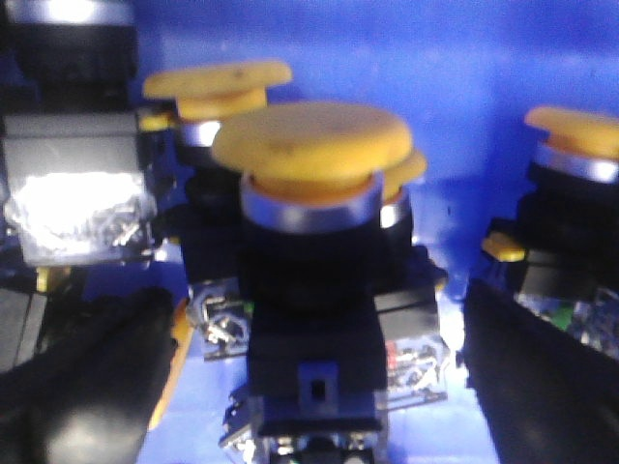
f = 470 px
Query: From where the camera stands, is pixel (456,363) or pixel (61,216) closer?
Result: pixel (61,216)
Query: From where the camera stands, is pixel (524,353) or pixel (367,30) closer?
Result: pixel (524,353)
Query: Along the viewing direction, how far away is pixel (397,365)? In inches, please. Just the number.
Result: 5.7
